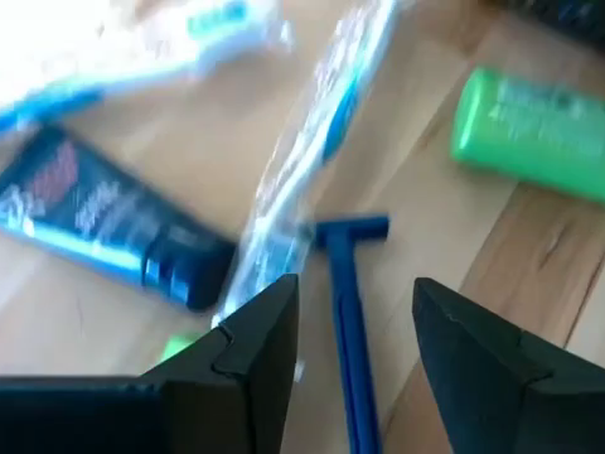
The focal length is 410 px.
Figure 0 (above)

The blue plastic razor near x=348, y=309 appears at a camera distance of 0.141m.
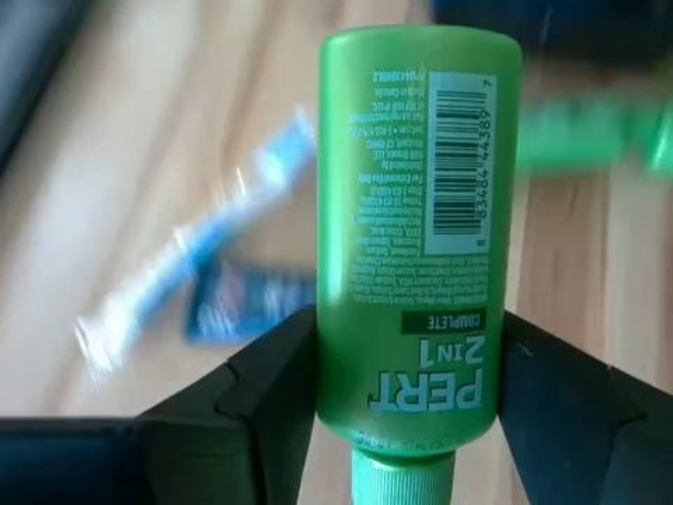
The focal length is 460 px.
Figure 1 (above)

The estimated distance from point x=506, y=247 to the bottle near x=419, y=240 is 0.019m.
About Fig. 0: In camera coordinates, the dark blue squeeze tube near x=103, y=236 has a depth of 0.141m.
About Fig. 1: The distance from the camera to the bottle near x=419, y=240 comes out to 0.078m.
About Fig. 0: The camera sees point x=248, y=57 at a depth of 0.182m.
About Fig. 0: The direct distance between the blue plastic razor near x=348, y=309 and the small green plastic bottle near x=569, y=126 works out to 0.103m.
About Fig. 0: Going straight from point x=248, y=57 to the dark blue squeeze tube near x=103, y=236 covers 0.099m.
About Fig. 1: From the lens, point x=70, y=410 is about 0.240m away.
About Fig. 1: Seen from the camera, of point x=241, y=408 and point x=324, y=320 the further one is point x=324, y=320.
